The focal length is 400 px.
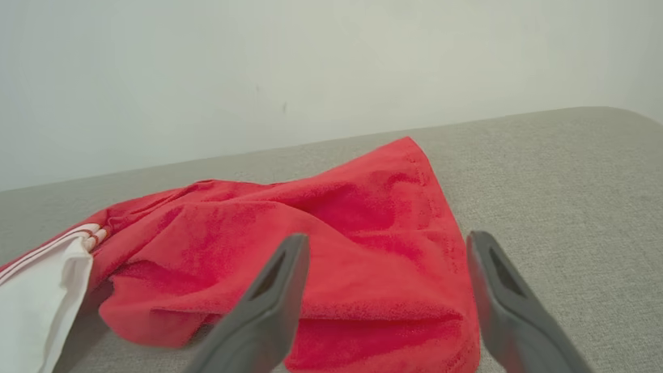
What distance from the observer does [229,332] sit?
0.08 meters

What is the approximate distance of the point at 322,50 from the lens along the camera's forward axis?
647 millimetres

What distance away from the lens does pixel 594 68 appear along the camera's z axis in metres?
0.60

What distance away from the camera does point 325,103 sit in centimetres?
68.4

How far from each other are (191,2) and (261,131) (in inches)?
8.03

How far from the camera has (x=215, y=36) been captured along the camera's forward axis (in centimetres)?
65.5

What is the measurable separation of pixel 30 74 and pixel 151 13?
0.753 feet

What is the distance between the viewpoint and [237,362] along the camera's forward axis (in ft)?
0.24

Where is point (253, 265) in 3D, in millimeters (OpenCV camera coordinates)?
(-48, 50, 256)

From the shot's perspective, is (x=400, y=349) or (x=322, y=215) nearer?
(x=400, y=349)

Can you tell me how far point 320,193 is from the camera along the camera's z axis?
29.5 cm

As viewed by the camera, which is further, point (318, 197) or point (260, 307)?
point (318, 197)

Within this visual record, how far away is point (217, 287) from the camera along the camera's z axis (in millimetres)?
247

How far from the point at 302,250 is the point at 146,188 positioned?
1.324 feet

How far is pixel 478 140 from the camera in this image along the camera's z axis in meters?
0.43

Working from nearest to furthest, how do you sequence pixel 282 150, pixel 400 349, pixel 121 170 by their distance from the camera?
pixel 400 349, pixel 282 150, pixel 121 170

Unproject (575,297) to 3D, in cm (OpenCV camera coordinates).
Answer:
(15.0, 6.8, 21.9)

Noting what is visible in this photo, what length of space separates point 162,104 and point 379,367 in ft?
2.08

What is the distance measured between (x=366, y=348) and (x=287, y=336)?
132 mm

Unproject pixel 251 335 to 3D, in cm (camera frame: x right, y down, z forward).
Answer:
(-1.6, 2.9, 7.9)

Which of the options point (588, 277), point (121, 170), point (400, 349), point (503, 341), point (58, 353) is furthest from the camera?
point (121, 170)

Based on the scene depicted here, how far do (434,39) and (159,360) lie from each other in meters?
0.56

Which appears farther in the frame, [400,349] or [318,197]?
[318,197]
